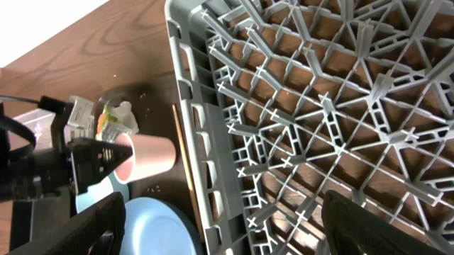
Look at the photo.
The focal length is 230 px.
What is the vertical displacement of the grey rack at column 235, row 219 from the gripper axis in the tool frame?
1: 0.174 metres down
2: 0.174 metres up
1
I need to line up with the grey rack. How far sideways (m)?
0.014 metres to the right
Tell me the gap between the fingertips and the light blue cup at column 109, row 185.
1: 1.692 metres
2: 0.409 metres
3: 0.831 metres
2
gripper has to go left to reach the pink cup at column 150, row 161?
1: No
2: Yes
2
